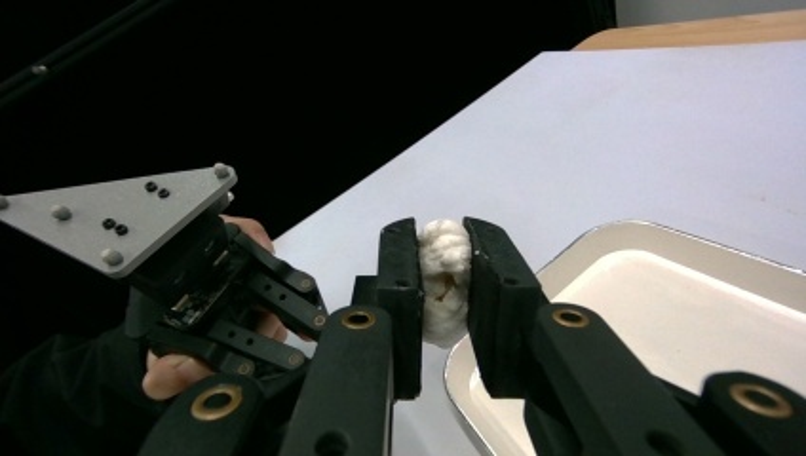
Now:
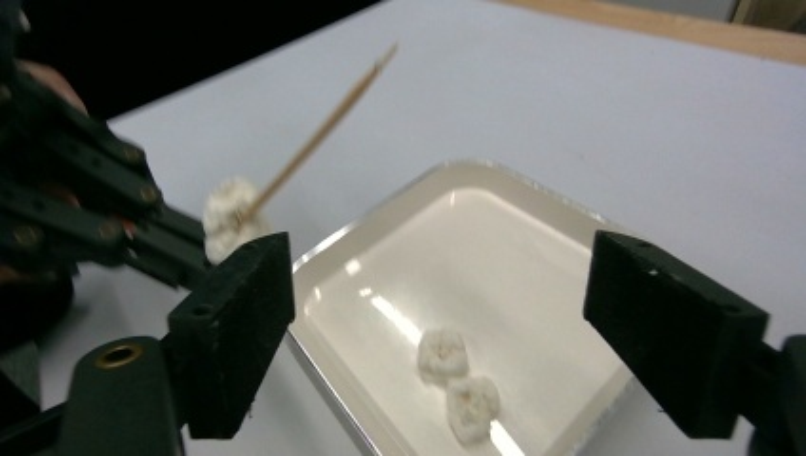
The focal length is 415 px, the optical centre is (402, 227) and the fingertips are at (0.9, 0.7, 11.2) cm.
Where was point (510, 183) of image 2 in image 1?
[671, 241]
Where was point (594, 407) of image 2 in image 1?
out of view
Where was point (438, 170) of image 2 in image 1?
[586, 237]
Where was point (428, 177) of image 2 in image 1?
[577, 246]
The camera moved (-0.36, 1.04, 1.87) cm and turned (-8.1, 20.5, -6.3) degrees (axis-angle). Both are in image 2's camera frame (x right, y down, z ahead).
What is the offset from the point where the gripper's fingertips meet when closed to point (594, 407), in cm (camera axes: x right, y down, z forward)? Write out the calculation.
Same point in image 1: out of view, so can't triangulate
Depth by eye ≈ 15.4 cm
Right of the camera = (x − centre x) × depth / focal length = (594 − 402) × 15.4 / 415 = 7.1 cm
Down from the camera = (y − centre y) × depth / focal length = (407 − 227) × 15.4 / 415 = 6.7 cm
From the fingertips = (right, down, depth) − fingertips = (7.1, 6.7, 15.4) − (0.9, 0.7, 11.2) = (6.2, 6.0, 4.2) cm
Between the fingers? no
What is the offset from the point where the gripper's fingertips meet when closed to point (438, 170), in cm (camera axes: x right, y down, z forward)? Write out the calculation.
Same point in image 1: (586, 237)
Lens distortion: small
With the camera's turn undone = (586, 237) rotated by (8.1, -20.5, 6.3) degrees = (428, 190)
Parallax in y = 190 − 170 = 20 px
Pixels from centre = 190 − 227 = -37 px
Depth = (focal length × move down − pixels from centre × move ahead) / parallax = (415 × 1.04 − (-37) × 1.87) / 20 = (431.6 − (-69.19)) / 20 = 500.79 / 20 = 25.0 cm
Right of the camera = (x − centre x) × depth / focal length = (438 − 402) × 25.0 / 415 = 2.2 cm
Down from the camera = (y − centre y) × depth / focal length = (170 − 227) × 25.0 / 415 = -3.4 cm
From the fingertips = (right, down, depth) − fingertips = (2.2, -3.4, 25.0) − (0.9, 0.7, 11.2) = (1.3, -4.1, 13.8) cm
Between the fingers? no
